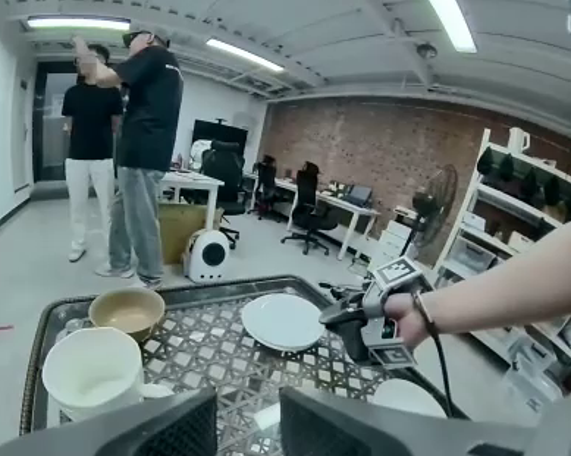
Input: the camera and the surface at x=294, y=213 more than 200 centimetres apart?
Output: Yep
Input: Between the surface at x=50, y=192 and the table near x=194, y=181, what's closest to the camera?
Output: Pretty sure it's the table near x=194, y=181.
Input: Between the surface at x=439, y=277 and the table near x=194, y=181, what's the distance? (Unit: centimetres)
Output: 297 centimetres
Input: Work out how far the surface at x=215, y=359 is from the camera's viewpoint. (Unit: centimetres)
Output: Maybe 29 centimetres.
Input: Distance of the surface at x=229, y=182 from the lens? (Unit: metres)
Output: The camera is 2.72 metres from the surface at x=229, y=182.
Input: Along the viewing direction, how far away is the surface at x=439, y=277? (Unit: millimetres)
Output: Roughly 2585 millimetres from the viewpoint.
